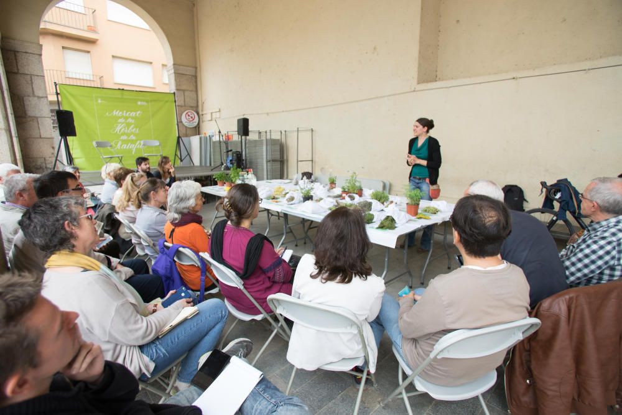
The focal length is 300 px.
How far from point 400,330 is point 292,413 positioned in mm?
654

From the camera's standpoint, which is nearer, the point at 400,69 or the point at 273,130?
the point at 400,69

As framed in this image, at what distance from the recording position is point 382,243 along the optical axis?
2.50 metres

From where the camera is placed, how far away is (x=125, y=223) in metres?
2.62

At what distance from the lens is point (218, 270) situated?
182cm

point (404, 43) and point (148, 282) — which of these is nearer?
point (148, 282)

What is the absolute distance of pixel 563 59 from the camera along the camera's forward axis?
4148mm

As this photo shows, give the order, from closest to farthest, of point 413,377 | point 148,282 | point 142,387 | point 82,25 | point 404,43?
point 413,377 < point 142,387 < point 148,282 < point 404,43 < point 82,25

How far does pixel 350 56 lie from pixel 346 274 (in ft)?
19.0

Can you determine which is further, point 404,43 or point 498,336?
point 404,43

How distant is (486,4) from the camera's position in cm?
464

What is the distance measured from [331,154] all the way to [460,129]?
9.26 ft

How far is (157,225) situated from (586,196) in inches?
125

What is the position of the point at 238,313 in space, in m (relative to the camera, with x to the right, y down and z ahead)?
(-0.47, 0.69, 1.98)

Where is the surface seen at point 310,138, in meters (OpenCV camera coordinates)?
(-0.01, -1.65, 7.27)

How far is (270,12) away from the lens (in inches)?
303

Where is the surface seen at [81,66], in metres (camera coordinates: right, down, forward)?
(-11.58, -7.08, 15.32)

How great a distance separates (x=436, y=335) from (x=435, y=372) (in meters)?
0.17

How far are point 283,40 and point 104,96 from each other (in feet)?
16.3

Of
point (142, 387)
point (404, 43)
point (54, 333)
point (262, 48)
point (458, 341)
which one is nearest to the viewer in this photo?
point (54, 333)

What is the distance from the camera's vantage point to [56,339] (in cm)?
66

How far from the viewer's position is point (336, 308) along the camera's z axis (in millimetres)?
1229

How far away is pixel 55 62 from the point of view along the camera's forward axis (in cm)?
1491
